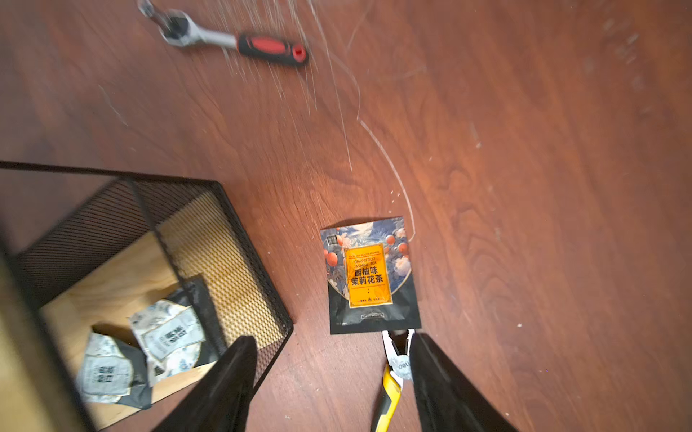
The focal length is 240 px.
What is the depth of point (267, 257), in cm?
24.1
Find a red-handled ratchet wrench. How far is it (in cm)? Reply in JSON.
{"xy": [232, 38], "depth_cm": 22.3}
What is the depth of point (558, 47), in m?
0.184
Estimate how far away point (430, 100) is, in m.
0.201
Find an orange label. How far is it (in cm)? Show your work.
Pixel: (368, 275)
Endpoints: (346, 278), (387, 273)
Apparent size = sqrt((387 - 346)**2 + (278 - 273)**2) = 41 px
Actual size ~ 3.6 cm
Distance = focal length * actual size / apparent size = 240 * 3.6 / 41 = 21.1 cm
